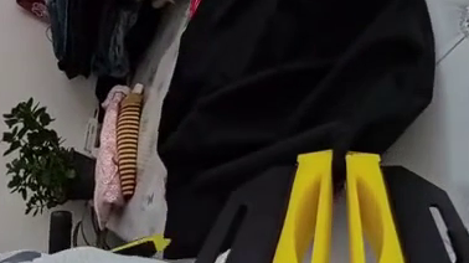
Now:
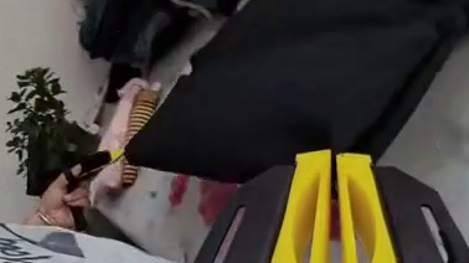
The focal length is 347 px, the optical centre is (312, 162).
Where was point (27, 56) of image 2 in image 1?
[15, 96]
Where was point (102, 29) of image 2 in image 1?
[70, 43]
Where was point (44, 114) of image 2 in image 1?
[39, 148]
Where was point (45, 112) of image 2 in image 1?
[40, 145]
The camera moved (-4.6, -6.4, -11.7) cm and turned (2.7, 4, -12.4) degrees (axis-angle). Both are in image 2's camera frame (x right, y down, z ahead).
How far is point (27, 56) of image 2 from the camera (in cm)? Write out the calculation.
Match in image 1: (15, 96)
Lens distortion: too large to triangulate
Depth: about 157.1 cm
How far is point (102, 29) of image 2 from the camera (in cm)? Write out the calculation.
Match in image 1: (70, 43)
Lens distortion: too large to triangulate
Depth: about 113.3 cm
